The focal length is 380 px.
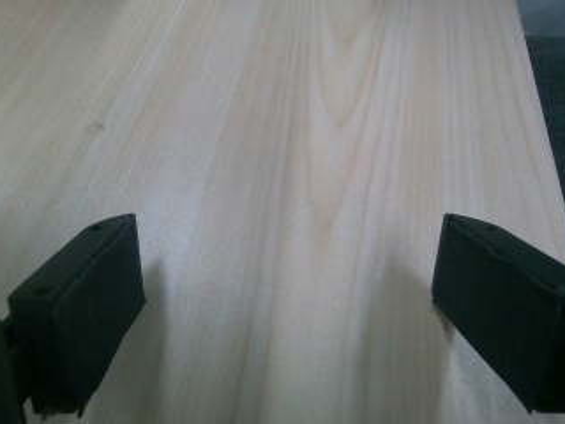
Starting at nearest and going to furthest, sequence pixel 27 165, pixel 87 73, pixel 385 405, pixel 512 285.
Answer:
pixel 512 285 → pixel 385 405 → pixel 27 165 → pixel 87 73

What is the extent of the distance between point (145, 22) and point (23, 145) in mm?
73

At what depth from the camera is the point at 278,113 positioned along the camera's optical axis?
135mm

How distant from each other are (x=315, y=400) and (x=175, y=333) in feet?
0.12

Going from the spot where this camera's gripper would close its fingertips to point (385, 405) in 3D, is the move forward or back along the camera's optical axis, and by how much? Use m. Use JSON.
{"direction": "back", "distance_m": 0.021}

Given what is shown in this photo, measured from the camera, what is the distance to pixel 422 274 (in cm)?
11.0

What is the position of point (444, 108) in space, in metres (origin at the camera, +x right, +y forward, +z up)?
(0.058, 0.143, 0.037)

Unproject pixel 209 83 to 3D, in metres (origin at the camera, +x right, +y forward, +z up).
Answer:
(-0.027, 0.140, 0.047)

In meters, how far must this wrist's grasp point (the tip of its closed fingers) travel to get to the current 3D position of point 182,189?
0.03

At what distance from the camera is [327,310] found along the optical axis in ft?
0.34

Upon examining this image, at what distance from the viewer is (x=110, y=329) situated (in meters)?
0.07

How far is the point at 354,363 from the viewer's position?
0.10m

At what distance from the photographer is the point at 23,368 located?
0.187ft

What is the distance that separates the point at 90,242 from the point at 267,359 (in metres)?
0.05

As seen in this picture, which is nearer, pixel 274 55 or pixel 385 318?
pixel 385 318

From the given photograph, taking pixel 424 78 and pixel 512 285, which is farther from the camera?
pixel 424 78

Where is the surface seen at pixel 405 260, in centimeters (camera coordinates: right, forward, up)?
(3.5, 11.2, -1.4)

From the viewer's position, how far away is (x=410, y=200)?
0.12 meters

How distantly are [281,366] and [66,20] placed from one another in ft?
0.52

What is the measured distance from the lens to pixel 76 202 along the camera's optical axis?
0.11 metres

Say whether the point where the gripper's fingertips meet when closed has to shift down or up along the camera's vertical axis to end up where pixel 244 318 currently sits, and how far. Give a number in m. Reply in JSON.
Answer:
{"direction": "down", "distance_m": 0.020}

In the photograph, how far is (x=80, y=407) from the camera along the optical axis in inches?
2.41

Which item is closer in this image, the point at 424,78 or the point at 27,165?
the point at 27,165

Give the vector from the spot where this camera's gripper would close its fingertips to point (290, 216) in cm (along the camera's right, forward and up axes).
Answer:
(0.2, 0.2, 0.6)

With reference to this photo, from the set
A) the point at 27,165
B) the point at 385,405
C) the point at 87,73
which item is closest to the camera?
the point at 385,405

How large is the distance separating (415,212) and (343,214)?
0.073ft

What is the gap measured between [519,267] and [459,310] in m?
0.02
